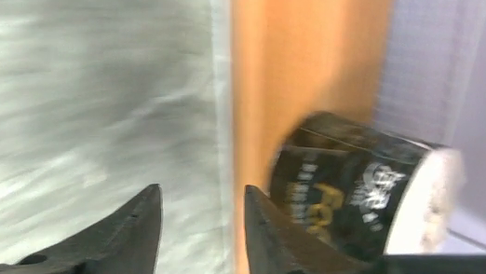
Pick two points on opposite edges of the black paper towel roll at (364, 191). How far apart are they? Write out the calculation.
Actual size ≈ 12.3 cm
Edges: (274, 165), (448, 216)
Size in the image = √((448 - 274)² + (216 - 165)²) = 181 px
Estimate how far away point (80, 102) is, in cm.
18.1
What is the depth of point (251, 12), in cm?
21.8
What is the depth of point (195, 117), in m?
0.23
